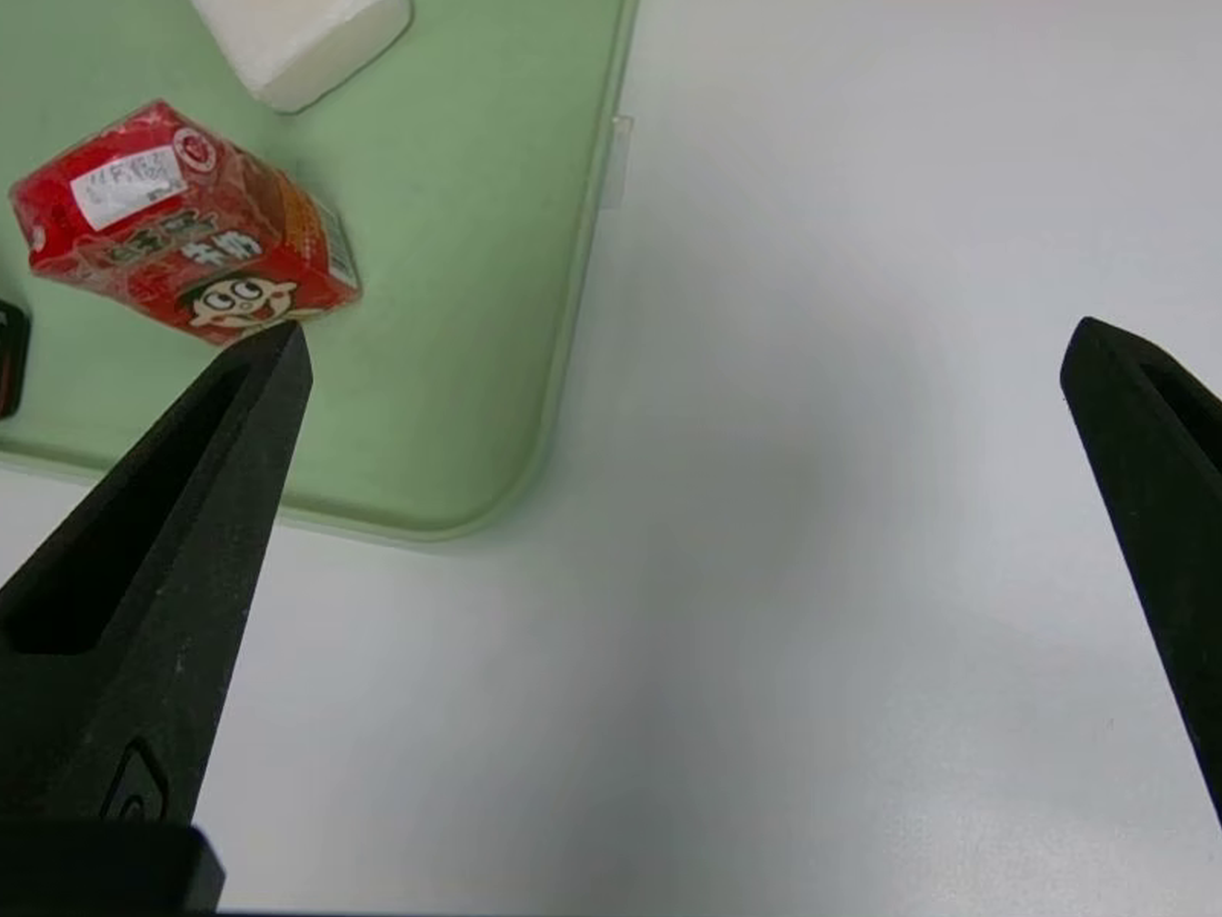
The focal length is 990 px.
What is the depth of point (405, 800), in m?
0.28
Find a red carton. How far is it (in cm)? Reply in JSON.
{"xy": [171, 225], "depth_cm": 24.1}
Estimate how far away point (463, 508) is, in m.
0.29
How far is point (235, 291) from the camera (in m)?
0.28
